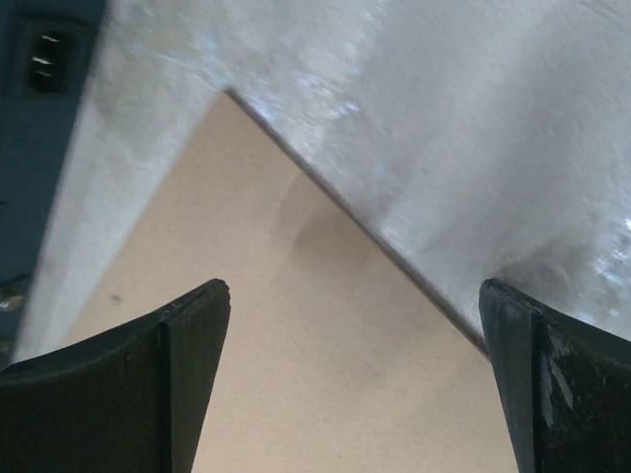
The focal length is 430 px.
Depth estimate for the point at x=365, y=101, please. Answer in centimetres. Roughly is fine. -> 14
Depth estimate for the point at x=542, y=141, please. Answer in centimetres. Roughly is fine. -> 12
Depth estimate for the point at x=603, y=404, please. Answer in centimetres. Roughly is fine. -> 7
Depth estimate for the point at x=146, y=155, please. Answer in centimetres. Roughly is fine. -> 19
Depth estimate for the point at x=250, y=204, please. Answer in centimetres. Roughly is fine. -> 17
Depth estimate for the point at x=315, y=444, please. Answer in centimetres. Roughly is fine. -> 20
